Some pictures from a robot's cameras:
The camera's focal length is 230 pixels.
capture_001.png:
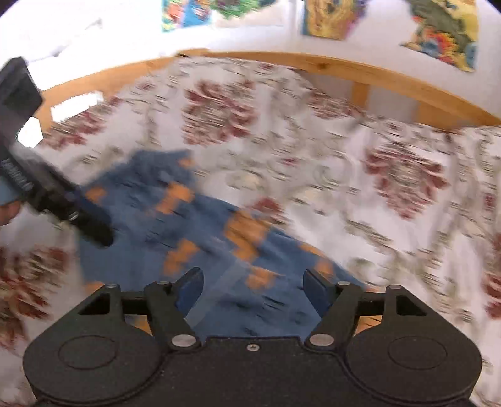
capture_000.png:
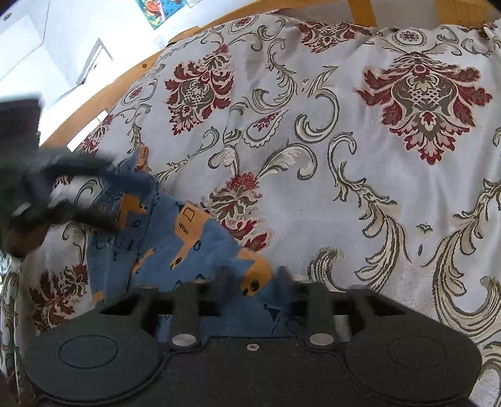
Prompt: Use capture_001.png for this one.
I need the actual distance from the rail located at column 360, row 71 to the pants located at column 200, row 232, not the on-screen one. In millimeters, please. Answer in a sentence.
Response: The rail located at column 360, row 71 and the pants located at column 200, row 232 sit about 559 mm from each other.

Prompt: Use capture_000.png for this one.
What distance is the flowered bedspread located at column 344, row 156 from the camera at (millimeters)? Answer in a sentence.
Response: From the lens, the flowered bedspread located at column 344, row 156 is about 220 mm away.

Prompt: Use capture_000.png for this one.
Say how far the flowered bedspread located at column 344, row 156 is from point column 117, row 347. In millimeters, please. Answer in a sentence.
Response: The flowered bedspread located at column 344, row 156 and point column 117, row 347 are 234 mm apart.

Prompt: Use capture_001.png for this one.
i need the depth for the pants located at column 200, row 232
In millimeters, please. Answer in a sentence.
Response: Measured from the camera, the pants located at column 200, row 232 are 267 mm away.

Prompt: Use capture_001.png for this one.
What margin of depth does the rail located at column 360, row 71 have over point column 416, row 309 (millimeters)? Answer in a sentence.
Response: Along the viewing axis, the rail located at column 360, row 71 lies beyond point column 416, row 309 by 431 mm.

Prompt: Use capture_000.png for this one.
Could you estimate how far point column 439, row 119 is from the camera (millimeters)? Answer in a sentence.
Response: Point column 439, row 119 lies at roughly 163 mm from the camera.

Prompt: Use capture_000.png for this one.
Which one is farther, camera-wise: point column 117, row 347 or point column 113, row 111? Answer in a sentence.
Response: Between point column 117, row 347 and point column 113, row 111, the one lying at greater depth is point column 113, row 111.

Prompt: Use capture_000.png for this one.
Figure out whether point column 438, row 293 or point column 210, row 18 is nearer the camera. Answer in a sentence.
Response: In the comparison between point column 210, row 18 and point column 438, row 293, the closer to the camera is point column 438, row 293.

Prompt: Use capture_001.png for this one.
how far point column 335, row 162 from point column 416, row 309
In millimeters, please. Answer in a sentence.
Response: The 3D distance between point column 335, row 162 and point column 416, row 309 comes to 301 mm.

